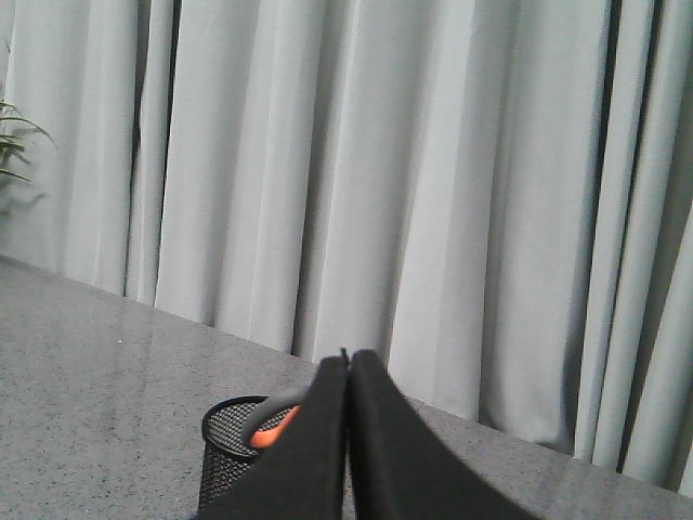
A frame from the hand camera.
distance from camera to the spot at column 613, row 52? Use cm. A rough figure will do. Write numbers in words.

Sixty-two centimetres

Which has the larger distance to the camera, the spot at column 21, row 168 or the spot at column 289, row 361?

The spot at column 21, row 168

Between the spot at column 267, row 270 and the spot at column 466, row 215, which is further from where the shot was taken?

The spot at column 267, row 270

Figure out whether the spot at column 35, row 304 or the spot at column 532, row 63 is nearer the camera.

The spot at column 532, row 63

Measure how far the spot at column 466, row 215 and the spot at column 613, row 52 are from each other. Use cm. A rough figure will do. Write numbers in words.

Twenty-five centimetres

